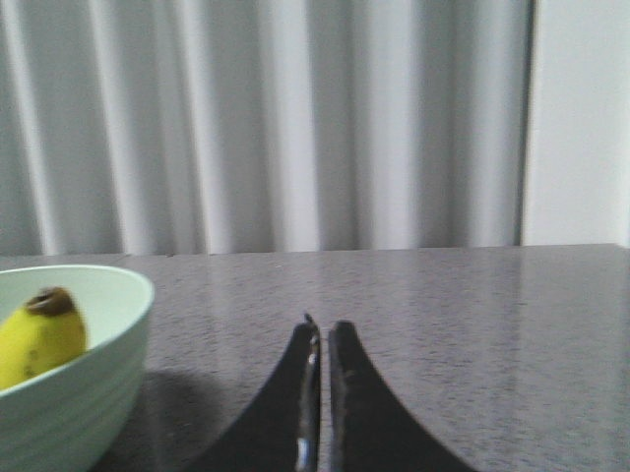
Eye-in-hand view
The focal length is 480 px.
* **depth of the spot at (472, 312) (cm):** 45.2
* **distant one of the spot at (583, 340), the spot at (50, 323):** spot at (583, 340)
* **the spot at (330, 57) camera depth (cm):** 62.9
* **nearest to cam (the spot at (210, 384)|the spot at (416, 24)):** spot at (210, 384)
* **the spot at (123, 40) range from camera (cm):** 65.9
